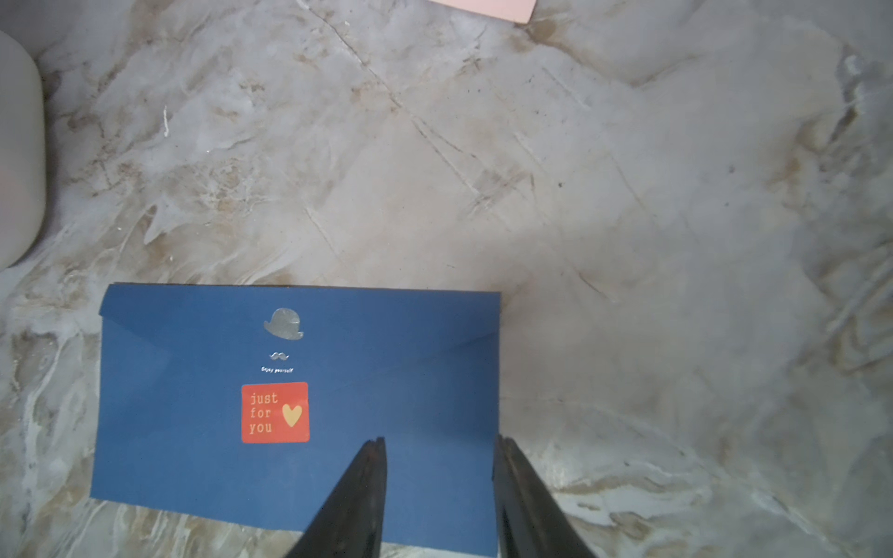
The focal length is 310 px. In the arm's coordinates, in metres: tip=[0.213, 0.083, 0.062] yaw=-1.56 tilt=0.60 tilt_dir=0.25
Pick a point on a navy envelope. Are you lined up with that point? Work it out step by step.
Navy envelope: pixel (395, 355)
Where the gripper would land if lowered vertically: (459, 408)
Error right in the picture ≈ -0.031 m
Error up in the picture ≈ 0.022 m
Picture right, in the arm's axes = (cos(yaw), sin(yaw)) = (cos(-1.56), sin(-1.56)) = (0.011, -1.000)
Picture up, in the arm's axes = (-sin(yaw), cos(yaw)) = (1.000, 0.011)
Move = error right · picture right + error up · picture up = -0.031 · (0.011, -1.000) + 0.022 · (1.000, 0.011) = (0.022, 0.031) m
Goal = tip + move = (0.213, 0.083) + (0.022, 0.031) = (0.235, 0.114) m
Length of the move = √(0.022² + 0.031²) = 0.038 m
Lined up (within 0.02 m)? 0.038 ≥ 0.02, so no
